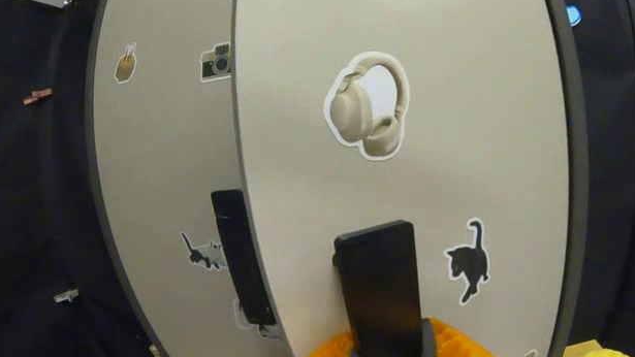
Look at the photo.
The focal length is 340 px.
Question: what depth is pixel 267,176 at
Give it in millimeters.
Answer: 98

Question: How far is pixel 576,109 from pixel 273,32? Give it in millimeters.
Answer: 190

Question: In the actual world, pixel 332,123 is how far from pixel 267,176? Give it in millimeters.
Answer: 29

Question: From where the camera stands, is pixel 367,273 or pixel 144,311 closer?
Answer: pixel 367,273

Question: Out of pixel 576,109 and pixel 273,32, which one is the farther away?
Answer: pixel 576,109

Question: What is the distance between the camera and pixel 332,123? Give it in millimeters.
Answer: 105

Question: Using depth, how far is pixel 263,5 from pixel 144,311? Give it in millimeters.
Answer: 298

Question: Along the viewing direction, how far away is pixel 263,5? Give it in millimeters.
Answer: 93

